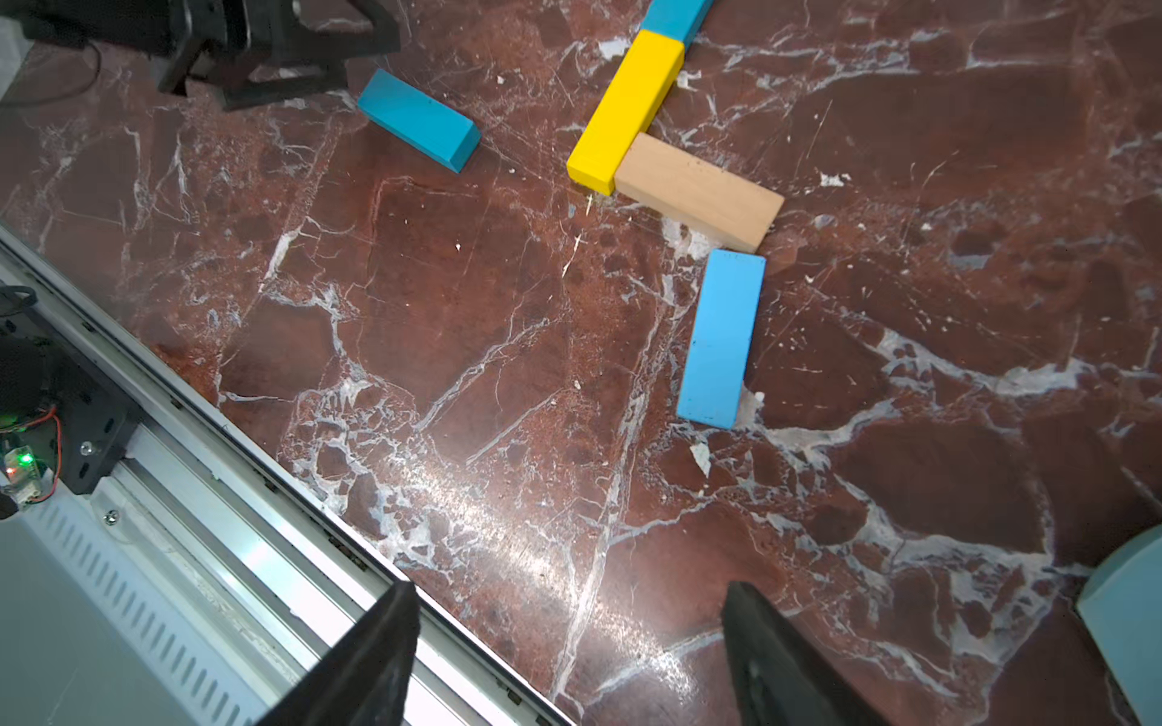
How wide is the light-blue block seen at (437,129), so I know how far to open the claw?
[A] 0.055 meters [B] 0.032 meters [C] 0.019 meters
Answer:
[B]
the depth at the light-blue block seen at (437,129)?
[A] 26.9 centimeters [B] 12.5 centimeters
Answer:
[A]
